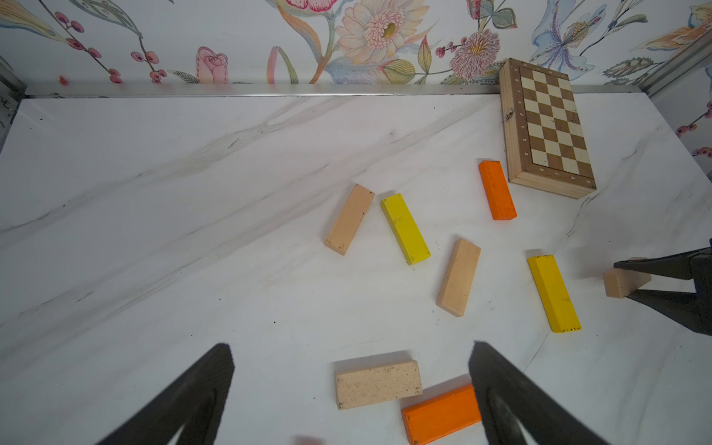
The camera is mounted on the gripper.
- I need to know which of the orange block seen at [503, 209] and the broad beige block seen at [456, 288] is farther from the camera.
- My answer is the orange block.
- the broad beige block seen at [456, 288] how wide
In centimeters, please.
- Looks like 3.4 cm.
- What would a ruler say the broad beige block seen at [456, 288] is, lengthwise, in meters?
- It's about 0.089 m long.
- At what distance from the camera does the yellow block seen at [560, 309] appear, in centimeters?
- Roughly 30.9 cm.
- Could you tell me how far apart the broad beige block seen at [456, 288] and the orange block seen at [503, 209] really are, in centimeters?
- It comes to 13.8 cm.
